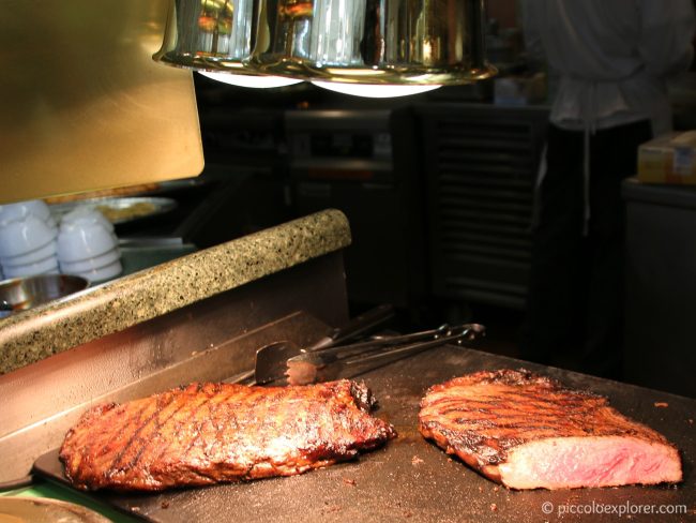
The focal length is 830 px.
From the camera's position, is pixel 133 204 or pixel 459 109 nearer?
pixel 133 204

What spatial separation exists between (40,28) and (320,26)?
0.50 m

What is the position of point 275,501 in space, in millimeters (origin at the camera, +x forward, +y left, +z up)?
(1731, 152, -502)

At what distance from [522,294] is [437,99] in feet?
4.49

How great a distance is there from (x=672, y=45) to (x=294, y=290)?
2488 millimetres

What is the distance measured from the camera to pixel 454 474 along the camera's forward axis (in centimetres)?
178

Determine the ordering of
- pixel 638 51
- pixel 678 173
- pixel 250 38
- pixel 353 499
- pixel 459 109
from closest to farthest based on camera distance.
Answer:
pixel 250 38 < pixel 353 499 < pixel 678 173 < pixel 638 51 < pixel 459 109

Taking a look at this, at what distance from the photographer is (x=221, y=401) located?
198 centimetres

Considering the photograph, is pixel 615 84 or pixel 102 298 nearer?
pixel 102 298

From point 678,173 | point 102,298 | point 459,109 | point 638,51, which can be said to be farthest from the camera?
point 459,109

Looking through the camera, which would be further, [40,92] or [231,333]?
[231,333]

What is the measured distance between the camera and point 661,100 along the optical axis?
421 centimetres

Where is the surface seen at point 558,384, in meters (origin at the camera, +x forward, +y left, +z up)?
(2.06, -0.52, -0.31)

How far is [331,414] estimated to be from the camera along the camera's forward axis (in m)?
1.91

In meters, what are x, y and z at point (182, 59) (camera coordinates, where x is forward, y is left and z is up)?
(1.36, 0.27, 0.33)

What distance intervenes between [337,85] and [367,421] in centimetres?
85

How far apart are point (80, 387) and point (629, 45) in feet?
10.7

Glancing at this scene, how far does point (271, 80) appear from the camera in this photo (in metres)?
1.60

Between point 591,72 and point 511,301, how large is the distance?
1641 millimetres

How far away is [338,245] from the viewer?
2615mm

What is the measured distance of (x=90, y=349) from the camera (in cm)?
203

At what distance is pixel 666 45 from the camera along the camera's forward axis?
13.0ft

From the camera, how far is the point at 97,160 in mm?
1479
